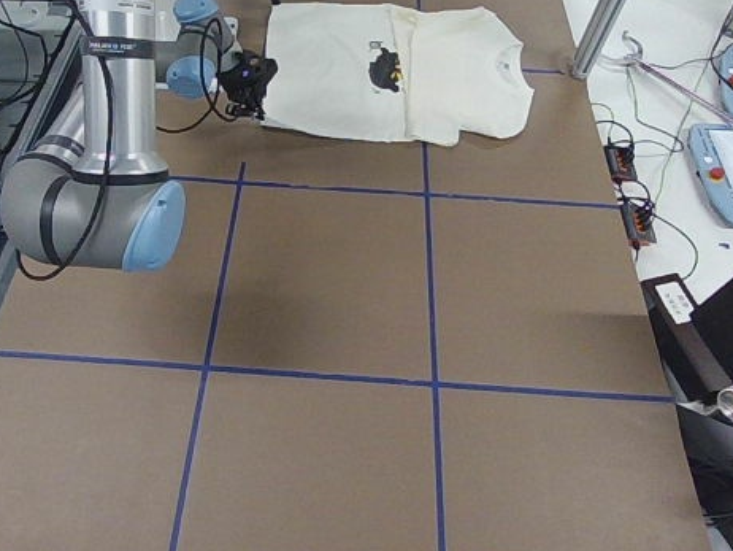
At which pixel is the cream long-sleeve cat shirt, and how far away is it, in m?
(356, 72), 1.453 m
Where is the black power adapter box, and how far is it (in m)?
(673, 296), 1.146 m
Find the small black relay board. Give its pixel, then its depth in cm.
(621, 159), 138.2 cm
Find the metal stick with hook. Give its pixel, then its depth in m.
(637, 59), 1.633 m
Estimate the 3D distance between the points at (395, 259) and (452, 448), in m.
0.36
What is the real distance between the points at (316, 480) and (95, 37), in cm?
71.9
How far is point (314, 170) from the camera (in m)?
1.28
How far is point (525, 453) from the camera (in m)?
0.94
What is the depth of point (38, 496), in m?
0.91
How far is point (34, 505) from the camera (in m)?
0.90
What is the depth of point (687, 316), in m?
1.10
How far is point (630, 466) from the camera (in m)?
0.93
